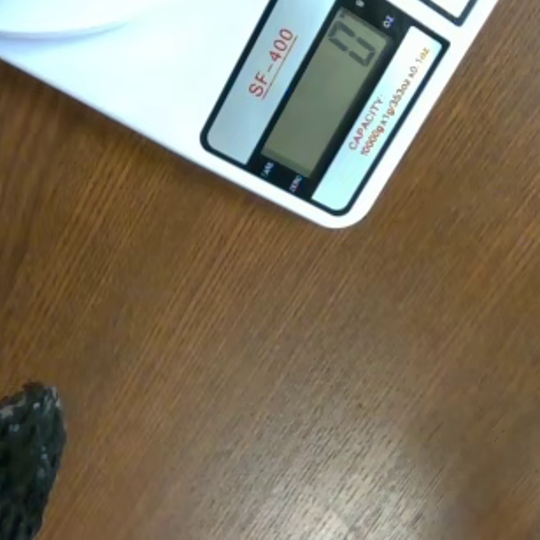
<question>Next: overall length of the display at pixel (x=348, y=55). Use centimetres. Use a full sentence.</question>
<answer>A ruler laid along the display at pixel (x=348, y=55) would read about 5.1 cm.</answer>
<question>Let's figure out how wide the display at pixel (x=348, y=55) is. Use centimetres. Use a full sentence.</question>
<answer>For the display at pixel (x=348, y=55), the width is 1.8 cm.</answer>
